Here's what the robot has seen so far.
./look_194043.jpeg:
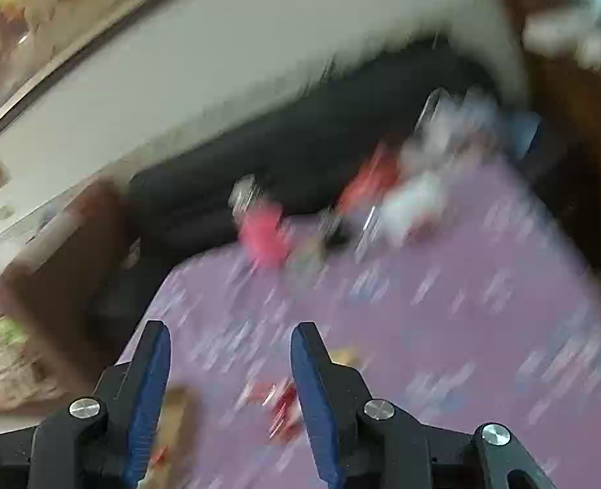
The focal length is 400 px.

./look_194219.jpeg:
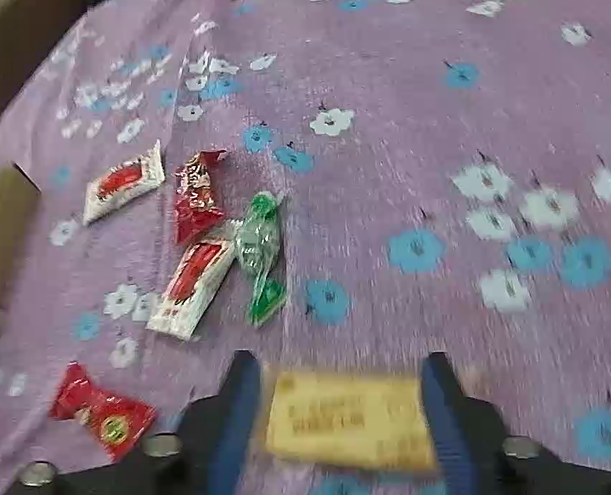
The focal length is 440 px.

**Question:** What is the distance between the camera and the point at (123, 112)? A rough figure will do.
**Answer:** 0.4 metres.

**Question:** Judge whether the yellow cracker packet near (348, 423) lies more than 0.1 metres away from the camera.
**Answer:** Yes.

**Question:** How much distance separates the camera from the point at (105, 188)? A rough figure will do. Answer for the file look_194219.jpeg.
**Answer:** 0.3 metres.

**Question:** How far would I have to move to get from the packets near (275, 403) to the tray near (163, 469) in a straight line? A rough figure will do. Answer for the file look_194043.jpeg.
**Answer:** 0.2 metres.

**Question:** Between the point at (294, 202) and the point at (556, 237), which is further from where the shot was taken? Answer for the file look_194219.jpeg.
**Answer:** The point at (294, 202).

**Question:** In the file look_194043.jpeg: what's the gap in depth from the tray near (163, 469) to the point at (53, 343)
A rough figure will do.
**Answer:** 0.9 metres.

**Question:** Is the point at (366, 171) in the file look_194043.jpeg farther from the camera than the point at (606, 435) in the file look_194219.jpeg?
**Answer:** Yes.

